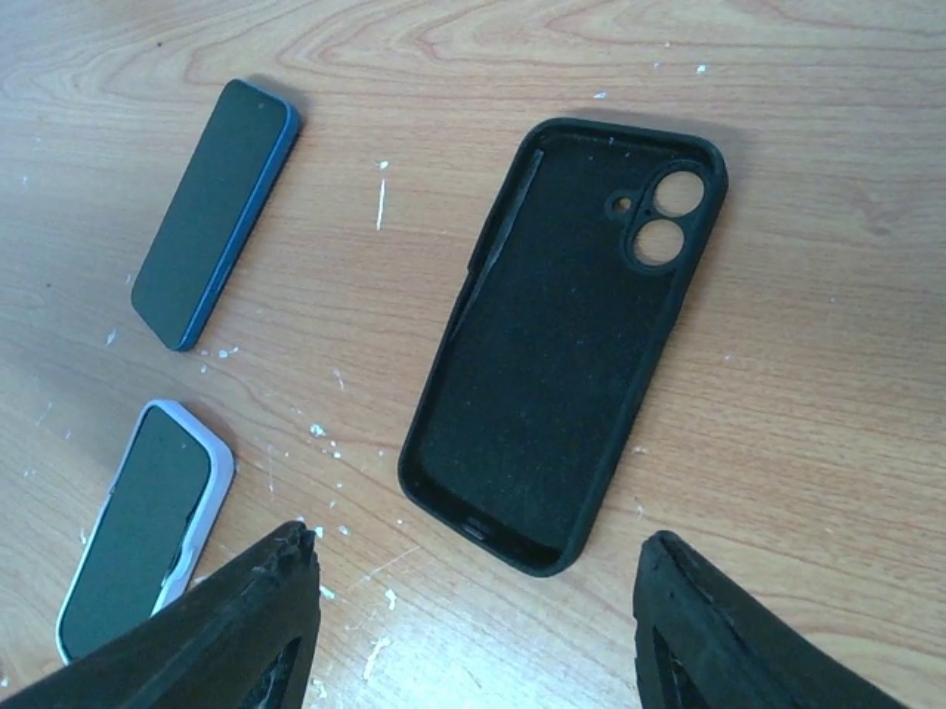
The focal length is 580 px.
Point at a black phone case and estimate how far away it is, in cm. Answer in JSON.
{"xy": [559, 325], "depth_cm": 20.2}
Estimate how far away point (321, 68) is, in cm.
30.0
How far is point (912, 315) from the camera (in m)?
0.15
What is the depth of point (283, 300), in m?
0.28
